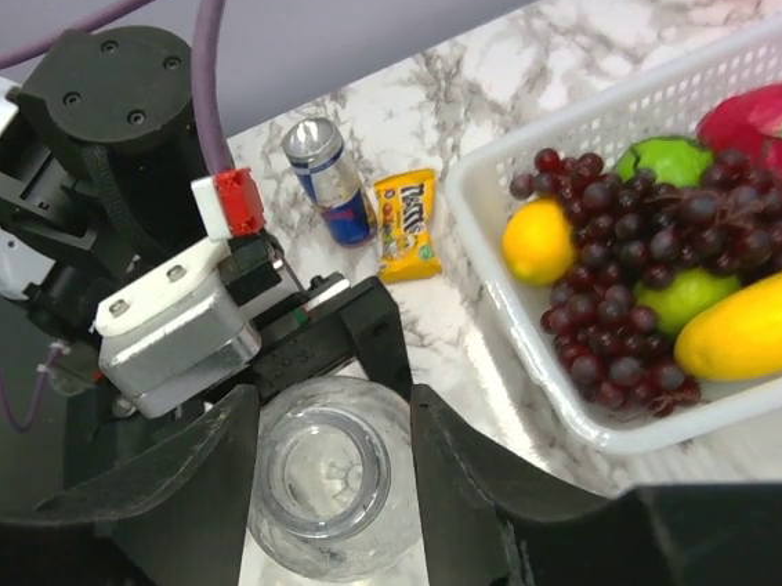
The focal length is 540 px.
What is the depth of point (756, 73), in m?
0.43
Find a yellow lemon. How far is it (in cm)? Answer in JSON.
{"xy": [538, 248], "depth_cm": 42.9}
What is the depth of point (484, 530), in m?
0.07
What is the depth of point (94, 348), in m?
0.59
